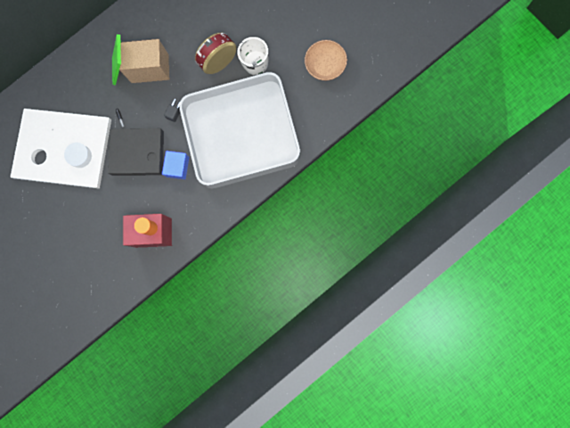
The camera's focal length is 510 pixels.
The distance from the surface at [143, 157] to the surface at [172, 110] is 11.4 centimeters.
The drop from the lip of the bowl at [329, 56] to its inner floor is 2.1 centimeters.
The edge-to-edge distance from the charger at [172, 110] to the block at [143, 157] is 2.6 centimeters.
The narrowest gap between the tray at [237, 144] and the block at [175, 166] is 1.1 centimeters.
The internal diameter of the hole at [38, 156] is 3.5 centimeters.
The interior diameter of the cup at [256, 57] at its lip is 5.6 centimeters.
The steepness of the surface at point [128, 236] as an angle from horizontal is 0 deg.
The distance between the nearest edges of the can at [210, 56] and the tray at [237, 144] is 3.5 centimeters.
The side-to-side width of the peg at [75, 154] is 4.9 centimeters.
